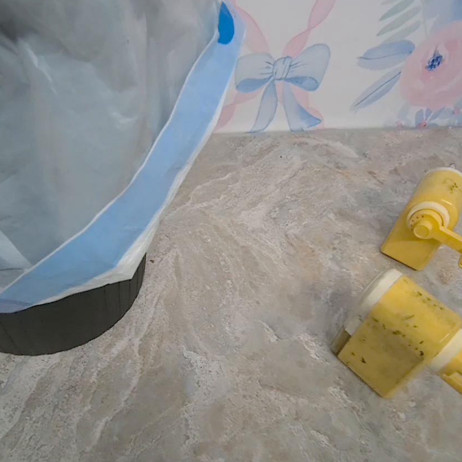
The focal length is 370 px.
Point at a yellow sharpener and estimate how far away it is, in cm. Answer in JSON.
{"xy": [400, 334], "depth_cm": 27.1}
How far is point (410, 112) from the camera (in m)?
0.64
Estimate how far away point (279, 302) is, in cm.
37.0
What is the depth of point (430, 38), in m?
0.56
